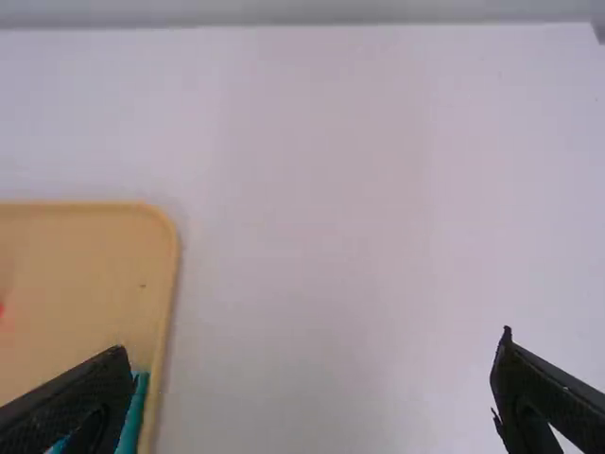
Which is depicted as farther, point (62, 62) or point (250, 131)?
point (62, 62)

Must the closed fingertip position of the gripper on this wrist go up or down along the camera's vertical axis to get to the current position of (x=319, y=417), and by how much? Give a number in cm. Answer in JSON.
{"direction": "down", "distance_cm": 6.6}

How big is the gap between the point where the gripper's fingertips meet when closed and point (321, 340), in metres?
0.121

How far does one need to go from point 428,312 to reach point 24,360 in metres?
0.235

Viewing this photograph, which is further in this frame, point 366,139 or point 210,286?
point 366,139

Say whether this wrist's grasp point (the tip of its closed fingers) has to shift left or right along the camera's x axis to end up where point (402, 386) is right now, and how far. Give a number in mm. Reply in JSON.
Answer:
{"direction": "right", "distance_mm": 50}

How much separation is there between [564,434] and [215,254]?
0.200 metres

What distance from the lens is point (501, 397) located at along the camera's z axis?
0.296ft

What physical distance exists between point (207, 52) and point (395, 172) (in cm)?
18.9

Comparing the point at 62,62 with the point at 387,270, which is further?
the point at 62,62

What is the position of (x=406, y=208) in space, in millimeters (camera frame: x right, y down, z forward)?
(64, -15, 244)

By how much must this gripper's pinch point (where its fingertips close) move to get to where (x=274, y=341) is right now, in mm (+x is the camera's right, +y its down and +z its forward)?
(-21, 30, 118)

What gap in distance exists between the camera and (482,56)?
29.9cm

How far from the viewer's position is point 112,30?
12.68 inches

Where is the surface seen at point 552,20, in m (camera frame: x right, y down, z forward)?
(0.212, -0.184, 0.320)

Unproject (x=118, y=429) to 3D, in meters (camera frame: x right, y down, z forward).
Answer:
(-0.046, 0.048, 0.088)

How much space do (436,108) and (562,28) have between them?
0.479 ft

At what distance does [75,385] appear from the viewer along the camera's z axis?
0.238 ft

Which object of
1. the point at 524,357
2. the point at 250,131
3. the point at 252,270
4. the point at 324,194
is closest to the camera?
the point at 524,357

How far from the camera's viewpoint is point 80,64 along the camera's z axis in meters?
0.304

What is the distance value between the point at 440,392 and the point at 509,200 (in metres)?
0.133

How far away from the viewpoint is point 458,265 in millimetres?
228

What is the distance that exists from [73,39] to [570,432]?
0.410 metres

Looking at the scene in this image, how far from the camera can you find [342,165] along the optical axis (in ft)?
0.849

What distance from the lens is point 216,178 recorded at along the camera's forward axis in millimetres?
257

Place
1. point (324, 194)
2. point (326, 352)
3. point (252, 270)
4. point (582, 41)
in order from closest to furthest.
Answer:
point (326, 352)
point (252, 270)
point (324, 194)
point (582, 41)

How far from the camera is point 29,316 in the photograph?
21.9cm
